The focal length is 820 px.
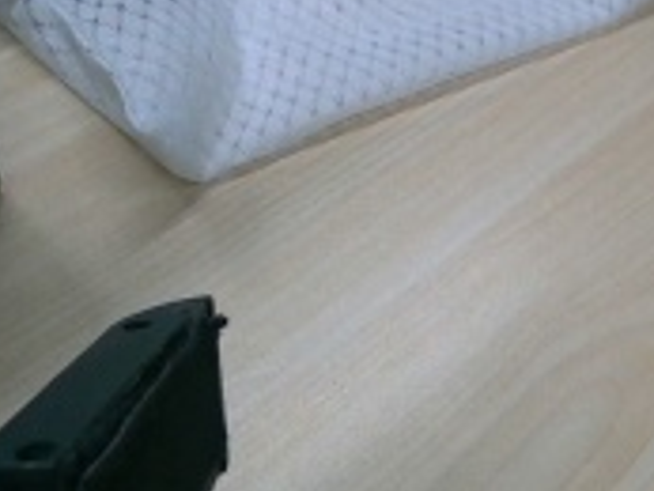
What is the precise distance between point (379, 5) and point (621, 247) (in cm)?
9.8

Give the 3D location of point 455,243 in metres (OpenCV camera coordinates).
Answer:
(0.031, 0.000, 0.196)

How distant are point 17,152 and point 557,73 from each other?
0.143m

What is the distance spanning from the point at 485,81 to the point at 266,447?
0.120 meters

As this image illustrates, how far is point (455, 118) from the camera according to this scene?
0.219 m

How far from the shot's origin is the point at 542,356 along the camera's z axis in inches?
7.05

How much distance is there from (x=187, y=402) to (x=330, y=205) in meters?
0.115

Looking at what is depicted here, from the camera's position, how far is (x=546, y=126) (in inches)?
8.64

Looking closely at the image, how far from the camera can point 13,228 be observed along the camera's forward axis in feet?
0.638

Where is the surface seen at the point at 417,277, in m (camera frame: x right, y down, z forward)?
(0.021, 0.008, 0.190)

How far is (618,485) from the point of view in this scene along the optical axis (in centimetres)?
16.3

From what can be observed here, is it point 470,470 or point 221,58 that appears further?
point 221,58

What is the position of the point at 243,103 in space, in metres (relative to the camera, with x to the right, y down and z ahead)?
(-0.020, -0.035, 0.214)

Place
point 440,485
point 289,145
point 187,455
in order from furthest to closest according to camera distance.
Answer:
point 289,145, point 440,485, point 187,455

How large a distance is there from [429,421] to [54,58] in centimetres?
13.1

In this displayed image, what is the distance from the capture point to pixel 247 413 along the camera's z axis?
6.73 inches

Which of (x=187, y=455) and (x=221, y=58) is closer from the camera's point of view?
(x=187, y=455)

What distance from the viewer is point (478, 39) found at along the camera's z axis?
22.8 cm

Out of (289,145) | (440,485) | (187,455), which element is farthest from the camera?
(289,145)

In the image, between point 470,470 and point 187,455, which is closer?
point 187,455

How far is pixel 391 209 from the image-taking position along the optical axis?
0.201 metres

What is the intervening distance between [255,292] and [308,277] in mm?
12

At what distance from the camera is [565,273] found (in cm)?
19.2
